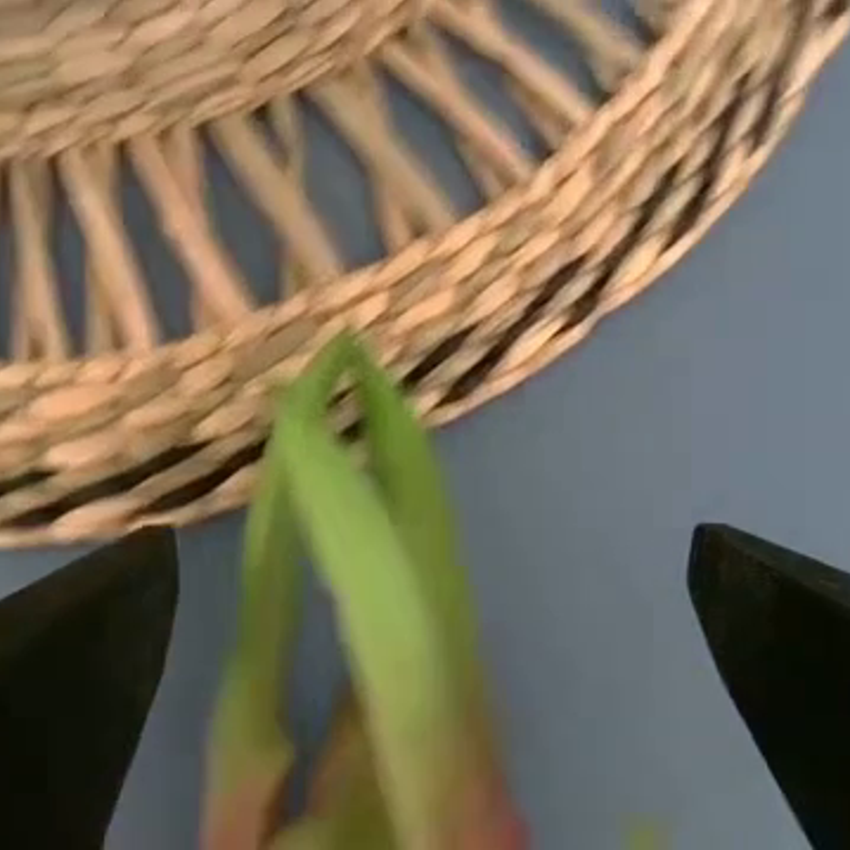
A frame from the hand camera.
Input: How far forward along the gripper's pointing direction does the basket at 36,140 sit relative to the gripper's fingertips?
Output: 1.7 inches
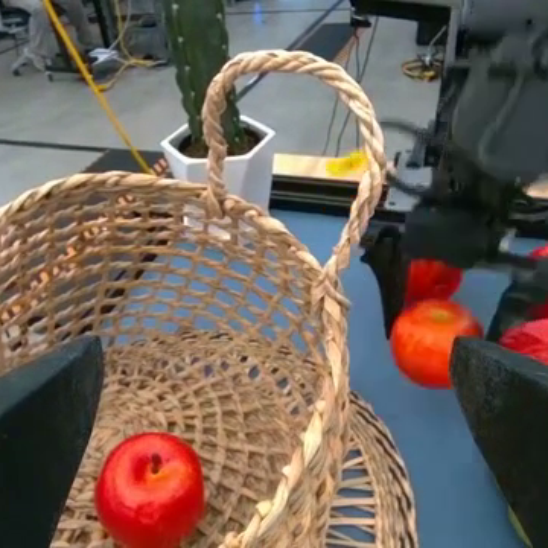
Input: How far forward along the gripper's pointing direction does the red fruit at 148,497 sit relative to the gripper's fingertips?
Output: 6.2 inches
